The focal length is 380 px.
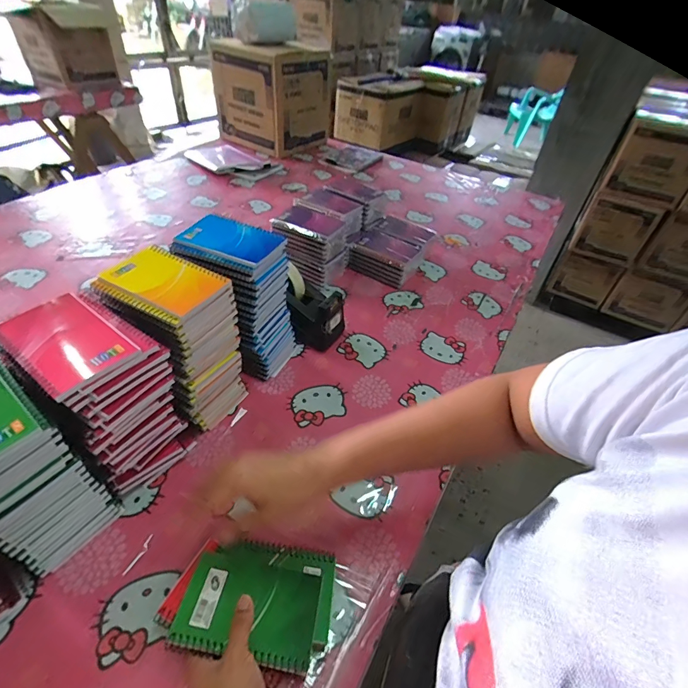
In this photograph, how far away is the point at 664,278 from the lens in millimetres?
1776

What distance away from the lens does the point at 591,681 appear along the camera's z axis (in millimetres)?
171

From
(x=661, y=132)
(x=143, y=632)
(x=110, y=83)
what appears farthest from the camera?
(x=110, y=83)

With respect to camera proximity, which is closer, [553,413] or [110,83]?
[553,413]

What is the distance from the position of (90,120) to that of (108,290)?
209.1cm

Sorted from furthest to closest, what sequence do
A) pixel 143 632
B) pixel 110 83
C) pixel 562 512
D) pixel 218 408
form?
pixel 110 83
pixel 218 408
pixel 143 632
pixel 562 512

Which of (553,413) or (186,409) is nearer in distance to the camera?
(553,413)

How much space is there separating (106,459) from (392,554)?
0.34 m

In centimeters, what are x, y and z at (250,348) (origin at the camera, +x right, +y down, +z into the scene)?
(-13.9, 0.7, 57.2)

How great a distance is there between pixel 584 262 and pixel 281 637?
7.260 feet

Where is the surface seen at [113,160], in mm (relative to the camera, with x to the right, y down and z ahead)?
(-1265, -1009, 2108)

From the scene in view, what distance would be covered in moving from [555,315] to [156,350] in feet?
7.45

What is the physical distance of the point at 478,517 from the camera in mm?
1303

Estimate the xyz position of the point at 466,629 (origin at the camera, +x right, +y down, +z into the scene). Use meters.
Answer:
(0.080, 0.186, 0.250)

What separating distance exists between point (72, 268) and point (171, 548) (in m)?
0.65

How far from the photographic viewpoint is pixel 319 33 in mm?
2166

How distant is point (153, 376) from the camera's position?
40.8cm

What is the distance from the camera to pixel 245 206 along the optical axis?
41.85 inches

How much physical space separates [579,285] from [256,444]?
2.12 meters

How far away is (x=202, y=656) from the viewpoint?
0.35 m

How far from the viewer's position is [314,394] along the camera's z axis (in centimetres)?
61.0

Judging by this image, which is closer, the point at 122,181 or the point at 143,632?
the point at 143,632

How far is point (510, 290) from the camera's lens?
86.9cm
